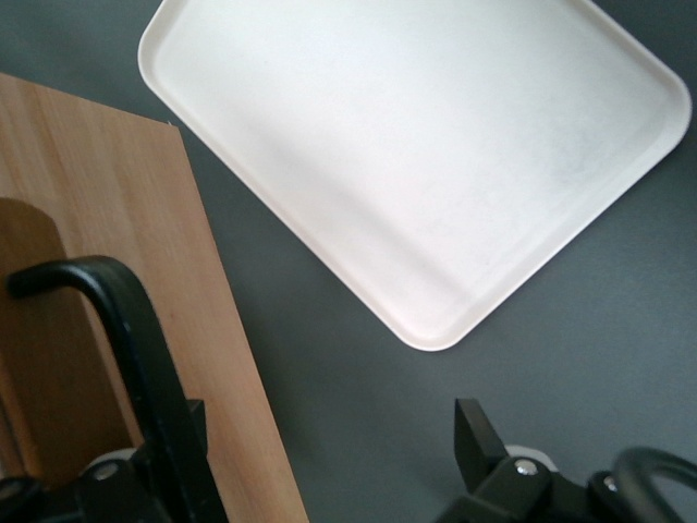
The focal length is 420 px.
- fingertip-to-handle seen at column 125, row 337 distance: 0.077 m
- gripper translation to the tray seen at column 437, row 142: right 0.074 m, then up 0.124 m, then forward 0.192 m
